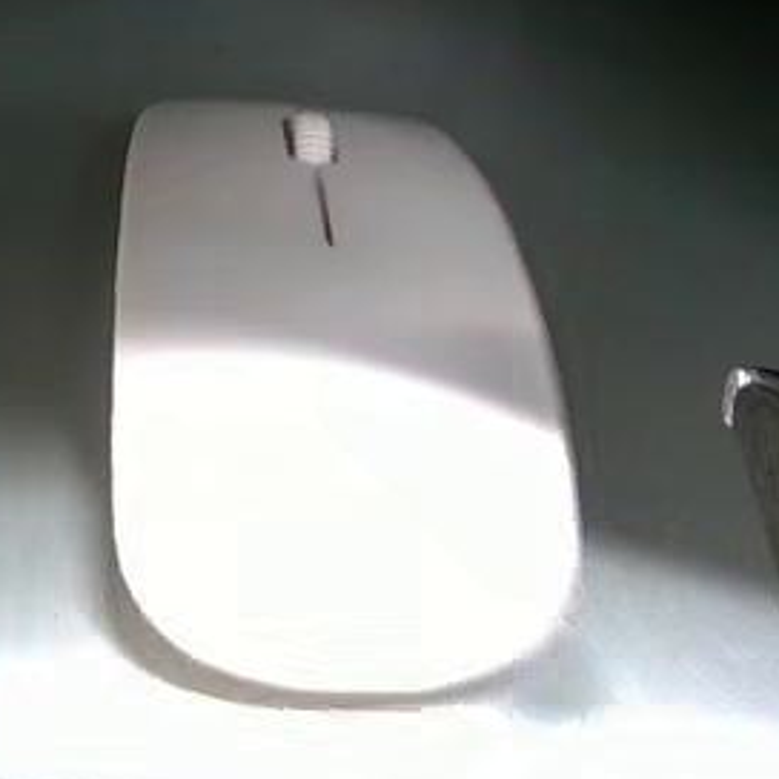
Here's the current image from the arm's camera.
With the gripper opened to 10 cm, will the mouse fit between the fingers? Yes or no?
yes
What's the distance to the mouse from the camera position, in centimetres? Number only.
13.5
